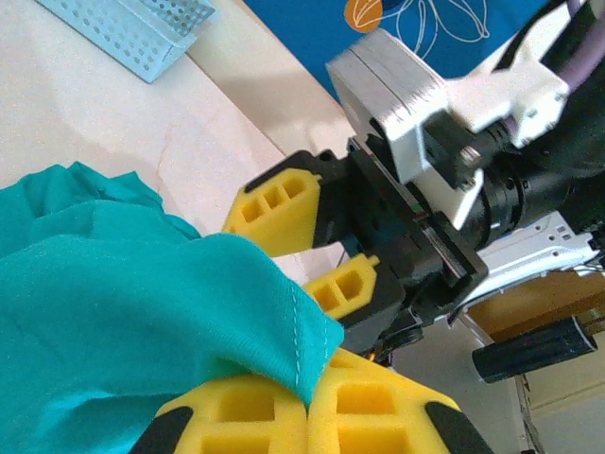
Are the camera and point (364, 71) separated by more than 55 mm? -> Yes.
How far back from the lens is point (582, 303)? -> About 943 mm.
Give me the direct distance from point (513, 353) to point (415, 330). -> About 406 mm.
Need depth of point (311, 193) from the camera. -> About 178 mm.
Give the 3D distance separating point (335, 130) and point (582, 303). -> About 792 mm.
